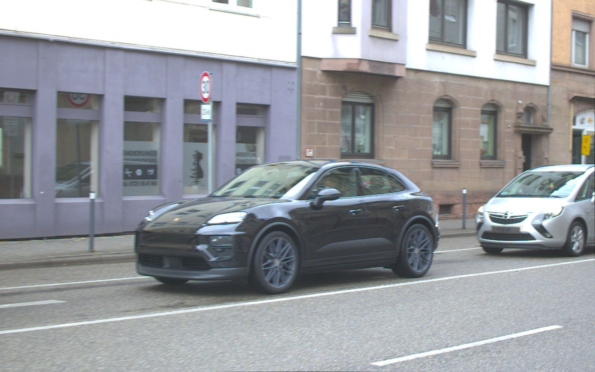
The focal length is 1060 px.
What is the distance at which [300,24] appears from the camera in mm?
24667

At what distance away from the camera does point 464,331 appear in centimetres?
1029

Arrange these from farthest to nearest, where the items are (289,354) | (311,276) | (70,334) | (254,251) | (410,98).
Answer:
(410,98) → (311,276) → (254,251) → (70,334) → (289,354)

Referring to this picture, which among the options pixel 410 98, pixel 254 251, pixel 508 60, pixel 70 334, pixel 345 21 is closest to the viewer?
pixel 70 334

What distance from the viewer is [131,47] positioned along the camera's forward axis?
21.0 meters

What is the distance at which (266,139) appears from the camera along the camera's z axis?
81.2 ft

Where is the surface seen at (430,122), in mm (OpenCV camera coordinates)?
(3688, -1623, 28924)

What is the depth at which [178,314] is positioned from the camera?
11.0 m

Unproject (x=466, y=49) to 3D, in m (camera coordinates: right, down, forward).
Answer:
(4.81, -3.72, 29.95)

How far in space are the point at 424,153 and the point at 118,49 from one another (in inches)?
423

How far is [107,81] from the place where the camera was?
2063 centimetres

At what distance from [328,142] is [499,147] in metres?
8.70

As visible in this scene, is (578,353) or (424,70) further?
(424,70)

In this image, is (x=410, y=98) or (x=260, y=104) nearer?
(x=260, y=104)

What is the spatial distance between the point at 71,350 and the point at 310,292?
4727 mm

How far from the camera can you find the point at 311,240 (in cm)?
1293

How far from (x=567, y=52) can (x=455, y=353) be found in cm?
2720

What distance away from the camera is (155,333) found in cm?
965

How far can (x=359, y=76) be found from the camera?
1044 inches

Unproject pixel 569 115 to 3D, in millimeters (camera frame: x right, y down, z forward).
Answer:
(8980, -2162, 34838)

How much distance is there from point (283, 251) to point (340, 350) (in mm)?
3519

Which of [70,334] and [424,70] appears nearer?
[70,334]

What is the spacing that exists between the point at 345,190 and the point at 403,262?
1.24m
